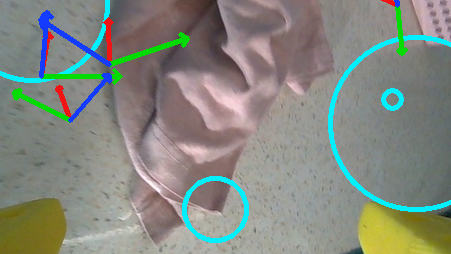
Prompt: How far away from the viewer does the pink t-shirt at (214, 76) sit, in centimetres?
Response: 19.8 cm.

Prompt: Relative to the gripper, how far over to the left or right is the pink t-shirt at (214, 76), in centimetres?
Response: Right by 0.2 cm.

